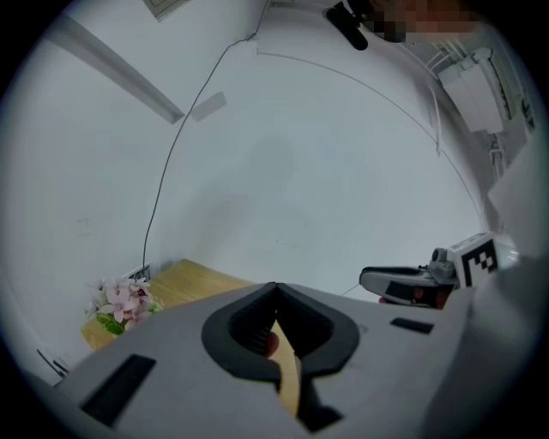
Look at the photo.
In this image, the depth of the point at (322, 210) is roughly 633 mm.
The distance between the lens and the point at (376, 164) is 596 mm.
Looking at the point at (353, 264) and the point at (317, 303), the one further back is the point at (353, 264).
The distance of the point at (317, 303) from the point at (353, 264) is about 781 mm.
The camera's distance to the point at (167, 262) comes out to 629 mm.
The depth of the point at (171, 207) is 597 mm.
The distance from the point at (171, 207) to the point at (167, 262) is 338 mm.
